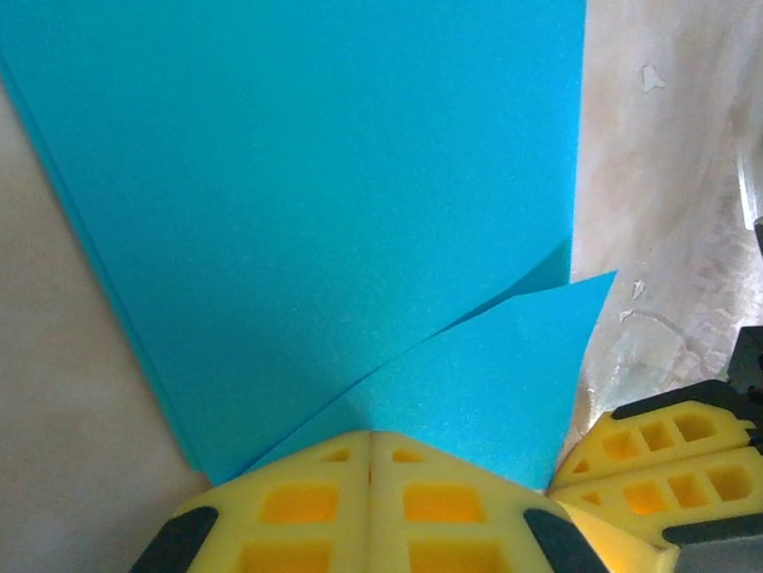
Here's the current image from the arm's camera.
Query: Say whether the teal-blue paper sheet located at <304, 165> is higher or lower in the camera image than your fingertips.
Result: higher
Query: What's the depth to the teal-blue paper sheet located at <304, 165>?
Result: 0.067 meters
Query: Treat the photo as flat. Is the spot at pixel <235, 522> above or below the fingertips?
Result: below
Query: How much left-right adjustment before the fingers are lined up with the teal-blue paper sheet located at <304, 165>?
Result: left: 0.009 meters
